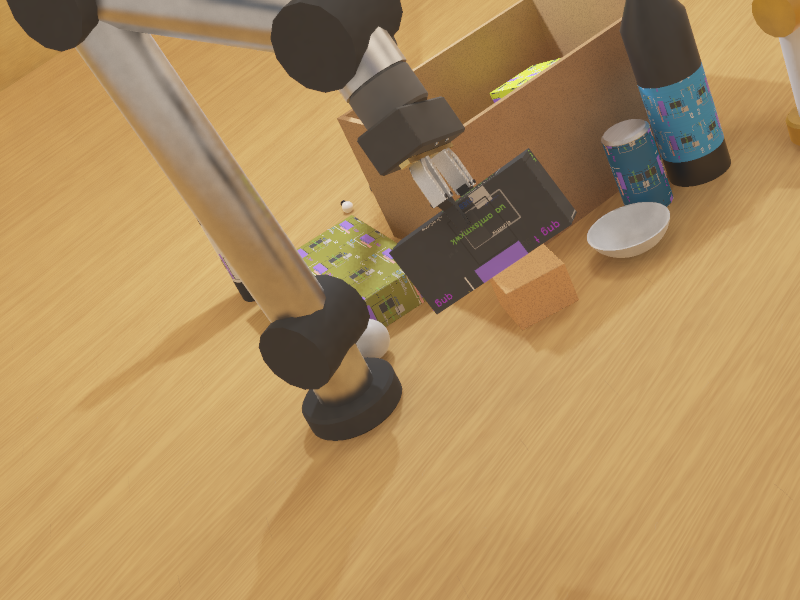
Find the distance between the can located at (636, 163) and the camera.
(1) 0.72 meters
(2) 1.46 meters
(2)
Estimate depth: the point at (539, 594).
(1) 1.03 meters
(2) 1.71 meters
(1)
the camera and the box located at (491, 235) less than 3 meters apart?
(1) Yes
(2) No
(1)
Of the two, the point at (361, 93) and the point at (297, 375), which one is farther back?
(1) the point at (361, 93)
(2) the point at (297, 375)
(2)
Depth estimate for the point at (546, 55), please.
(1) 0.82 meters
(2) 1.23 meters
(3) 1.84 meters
(3)
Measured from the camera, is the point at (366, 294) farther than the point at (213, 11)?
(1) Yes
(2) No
(1)
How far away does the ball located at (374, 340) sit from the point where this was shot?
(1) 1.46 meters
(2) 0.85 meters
(1)
